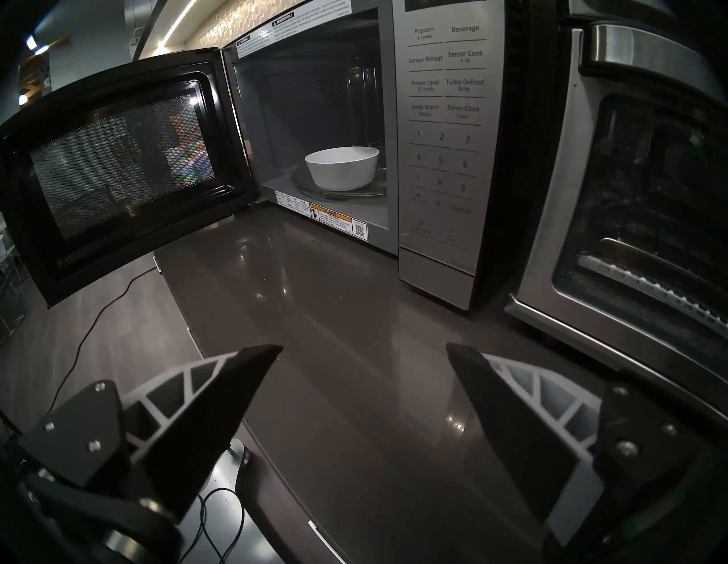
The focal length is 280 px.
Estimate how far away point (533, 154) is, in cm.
19.7
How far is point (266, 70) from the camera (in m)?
0.469
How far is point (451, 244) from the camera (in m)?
0.234
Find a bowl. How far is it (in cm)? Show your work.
Pixel: (343, 166)
Edge pixels: (309, 172), (377, 166)
Apparent size = √((377 - 309)² + (172 - 166)²) = 68 px
Actual size ≈ 10.2 cm
Distance from the camera = focal length · actual size / apparent size = 280 · 10.2 / 68 = 42.0 cm
